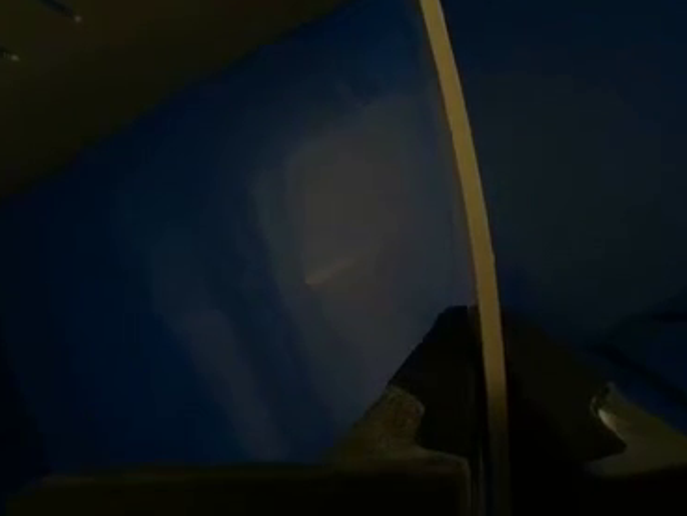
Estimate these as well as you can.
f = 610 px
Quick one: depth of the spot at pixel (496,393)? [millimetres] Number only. 78
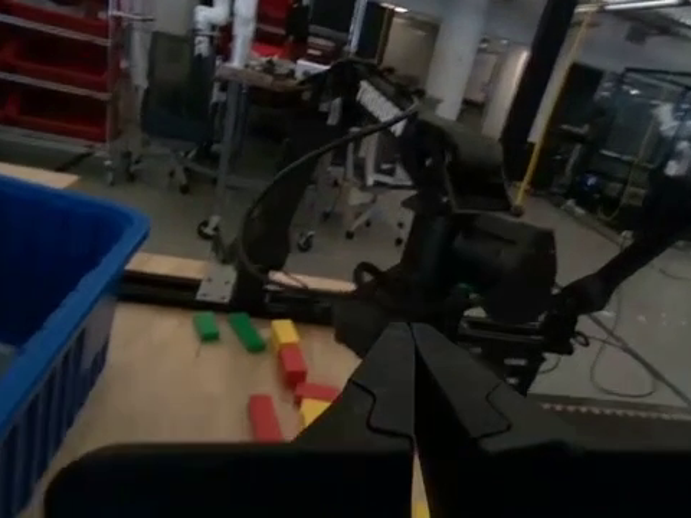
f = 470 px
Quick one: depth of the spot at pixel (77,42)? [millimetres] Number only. 3571
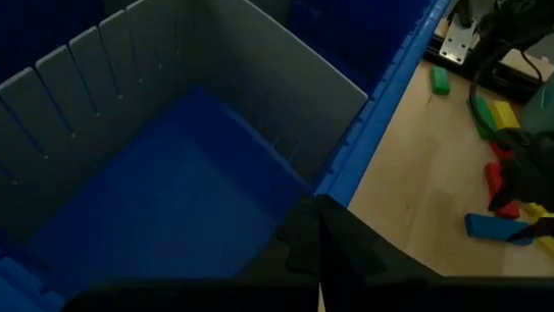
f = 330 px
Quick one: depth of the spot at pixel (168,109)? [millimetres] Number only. 480
